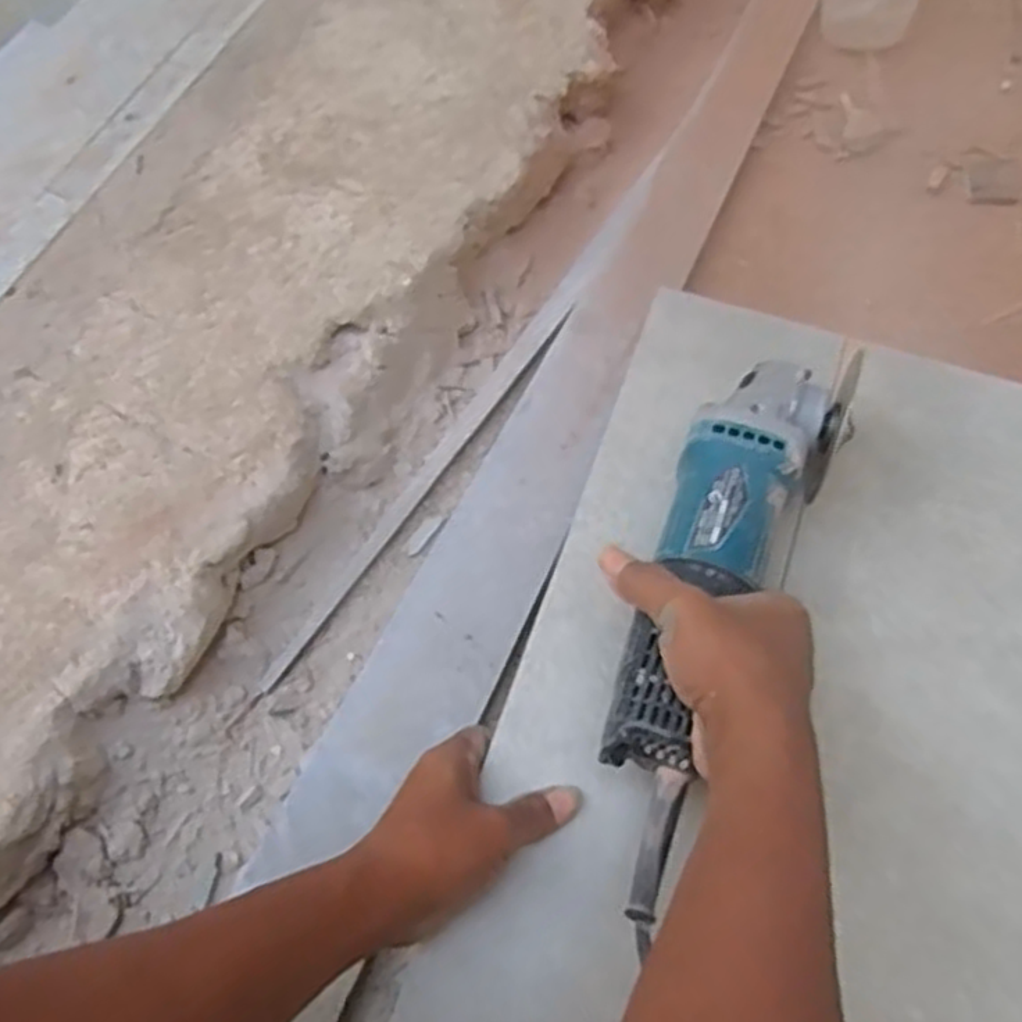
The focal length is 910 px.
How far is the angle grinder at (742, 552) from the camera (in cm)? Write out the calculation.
Opposite edges: (860, 353), (635, 936)
Physical size ≈ 33.3 cm
Size in the image = sqrt((860 - 635)^2 + (936 - 353)^2) = 625 px
Depth = focal length * physical size / size in the image = 910 * 33.3 / 625 = 48.5 cm
